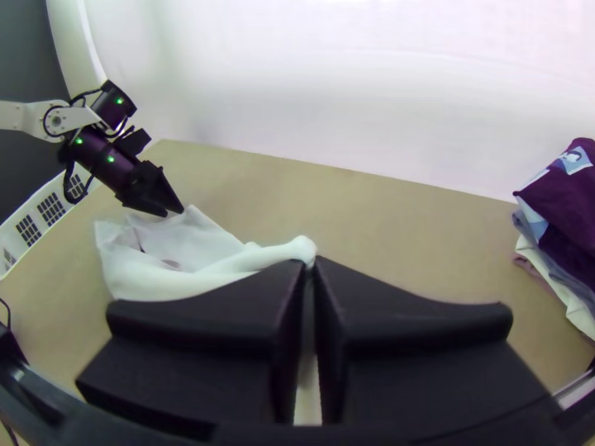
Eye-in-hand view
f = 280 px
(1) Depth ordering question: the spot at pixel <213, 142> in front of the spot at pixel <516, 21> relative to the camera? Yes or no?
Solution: No
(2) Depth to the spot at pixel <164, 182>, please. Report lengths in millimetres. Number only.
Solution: 381
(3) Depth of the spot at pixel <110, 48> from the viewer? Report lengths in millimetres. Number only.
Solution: 694
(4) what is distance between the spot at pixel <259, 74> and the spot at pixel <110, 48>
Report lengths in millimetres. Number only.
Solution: 670
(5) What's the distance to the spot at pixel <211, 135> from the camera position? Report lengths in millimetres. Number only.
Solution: 744
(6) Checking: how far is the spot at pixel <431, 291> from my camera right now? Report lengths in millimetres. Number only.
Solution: 295
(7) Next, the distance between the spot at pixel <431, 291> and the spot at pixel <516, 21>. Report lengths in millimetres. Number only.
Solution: 406
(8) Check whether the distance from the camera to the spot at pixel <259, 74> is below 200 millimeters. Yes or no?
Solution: No
